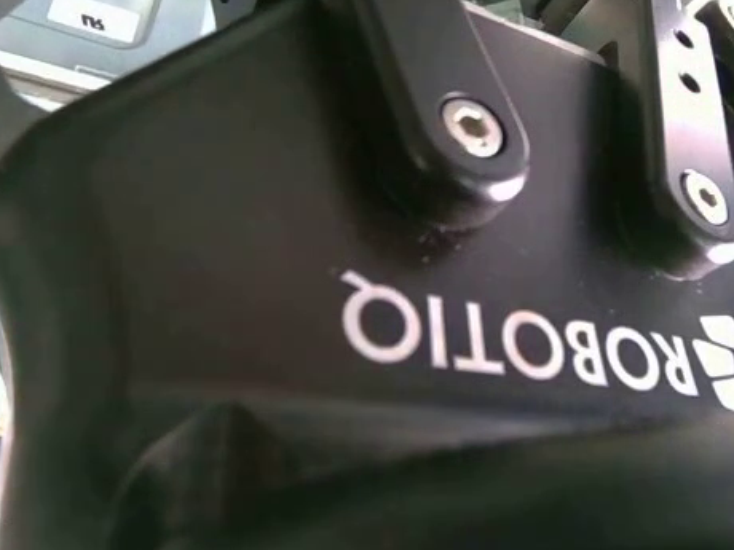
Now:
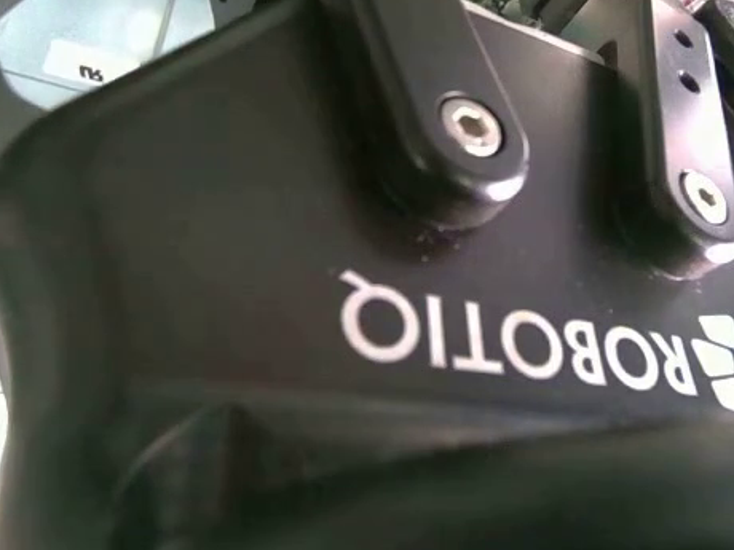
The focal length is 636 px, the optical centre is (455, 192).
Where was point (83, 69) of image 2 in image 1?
[85, 18]
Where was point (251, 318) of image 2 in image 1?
on the gripper
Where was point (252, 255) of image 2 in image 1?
on the gripper
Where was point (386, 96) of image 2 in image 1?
moved
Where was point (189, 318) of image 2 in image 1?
on the gripper
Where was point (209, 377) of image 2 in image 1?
on the gripper
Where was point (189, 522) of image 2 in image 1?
on the gripper
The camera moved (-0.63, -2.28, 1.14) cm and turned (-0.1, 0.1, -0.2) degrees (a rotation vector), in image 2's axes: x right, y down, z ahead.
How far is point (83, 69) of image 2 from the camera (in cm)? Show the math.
In image 1: (85, 18)
Lens distortion: small
Without the rotation = (85, 18) rotated by (0.1, -0.1, 0.2) degrees = (84, 15)
Shift in y = 15 − 69 = -54 px
Pixels from centre = 15 − 192 = -177 px
Depth = (focal length × move down − pixels from centre × move ahead) ÷ shift = (636 × (-2.28) − (-177) × 1.14) ÷ (-54) = (-1450.08 − (-201.78)) ÷ (-54) = -1248.3 ÷ (-54) = 23.1 cm
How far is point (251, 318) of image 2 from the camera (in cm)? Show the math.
In image 1: it moves with the camera, so can't triangulate
Depth ≈ 5.9 cm
